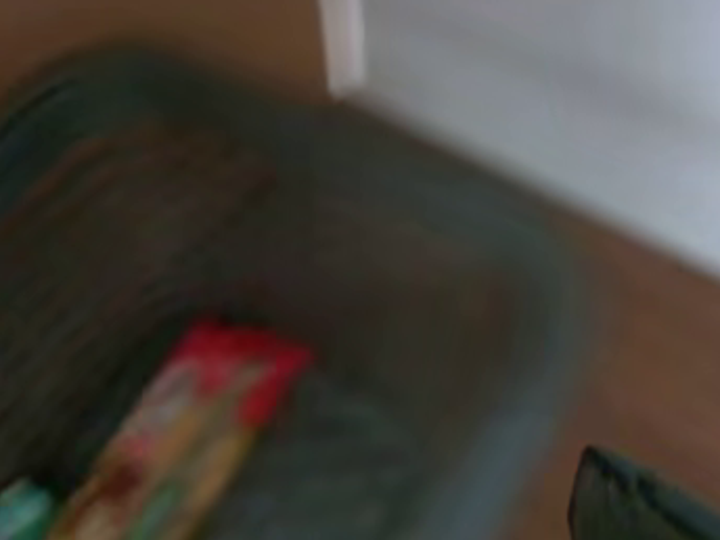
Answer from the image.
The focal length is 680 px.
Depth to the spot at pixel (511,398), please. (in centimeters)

It's 25.3 cm away.

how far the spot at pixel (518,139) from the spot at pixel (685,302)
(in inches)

roughly 7.7 in

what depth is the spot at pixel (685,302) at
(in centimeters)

Roughly 59.6 cm.

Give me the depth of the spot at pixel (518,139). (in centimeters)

The depth is 63.6 cm.

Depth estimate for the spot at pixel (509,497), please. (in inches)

It's roughly 9.4 in from the lens.

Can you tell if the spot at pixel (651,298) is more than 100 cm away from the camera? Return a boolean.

false

